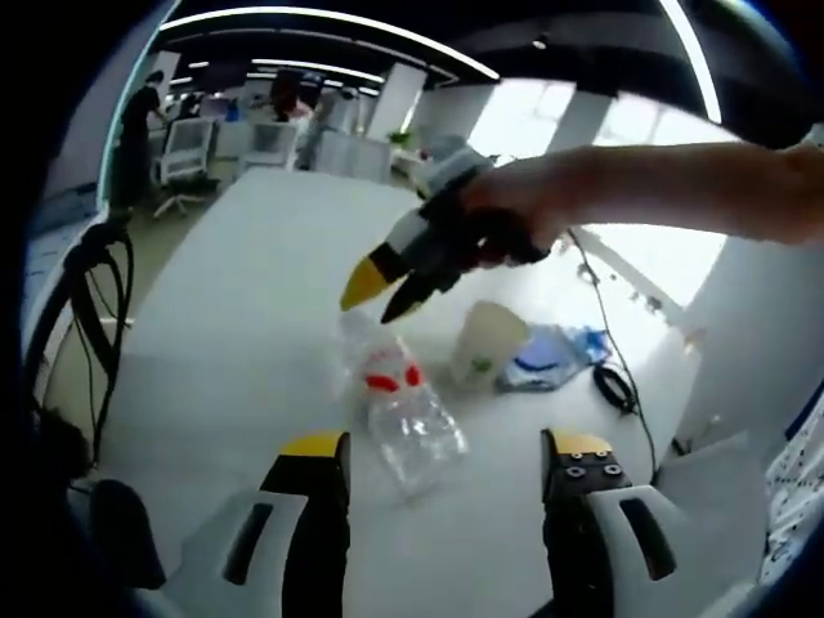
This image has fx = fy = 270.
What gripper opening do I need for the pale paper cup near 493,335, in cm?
Best guess: 5.6 centimetres.
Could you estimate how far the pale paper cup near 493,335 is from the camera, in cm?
Its depth is about 24.6 centimetres.
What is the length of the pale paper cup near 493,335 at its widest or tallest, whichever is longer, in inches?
Estimated 3.8 inches.
